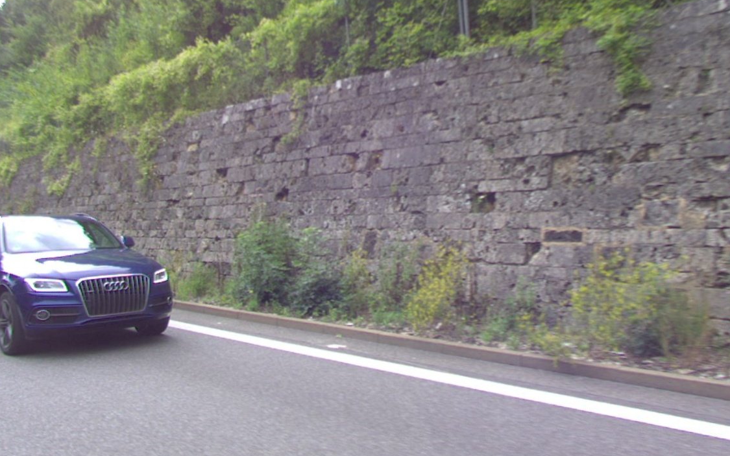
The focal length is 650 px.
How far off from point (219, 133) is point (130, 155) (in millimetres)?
4092

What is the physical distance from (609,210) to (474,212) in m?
1.87

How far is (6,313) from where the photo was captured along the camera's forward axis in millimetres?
8690

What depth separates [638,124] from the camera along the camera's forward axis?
283 inches

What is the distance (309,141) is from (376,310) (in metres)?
3.55

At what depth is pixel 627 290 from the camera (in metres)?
6.81

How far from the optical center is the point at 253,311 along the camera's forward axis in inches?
392

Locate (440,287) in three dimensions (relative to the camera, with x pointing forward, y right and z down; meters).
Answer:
(8.00, 0.94, 0.72)

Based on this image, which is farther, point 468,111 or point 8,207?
point 8,207

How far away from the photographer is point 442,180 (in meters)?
9.00

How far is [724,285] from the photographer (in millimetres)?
5865

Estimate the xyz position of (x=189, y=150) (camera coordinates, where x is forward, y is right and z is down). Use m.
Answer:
(14.50, -3.87, -1.68)

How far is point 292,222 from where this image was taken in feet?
36.3

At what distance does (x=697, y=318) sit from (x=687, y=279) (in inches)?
15.9

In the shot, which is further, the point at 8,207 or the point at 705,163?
the point at 8,207

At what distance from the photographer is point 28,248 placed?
10.9 metres

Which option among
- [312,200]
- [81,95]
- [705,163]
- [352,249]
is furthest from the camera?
[81,95]

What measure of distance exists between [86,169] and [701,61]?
55.0 ft

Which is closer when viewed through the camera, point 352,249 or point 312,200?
point 352,249

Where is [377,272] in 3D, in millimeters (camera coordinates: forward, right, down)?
(9277, 196, 624)

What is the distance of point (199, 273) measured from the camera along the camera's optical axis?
1274 cm

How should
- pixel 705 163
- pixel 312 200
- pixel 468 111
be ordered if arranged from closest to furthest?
pixel 705 163 < pixel 468 111 < pixel 312 200

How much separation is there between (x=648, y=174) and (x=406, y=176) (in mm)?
3535
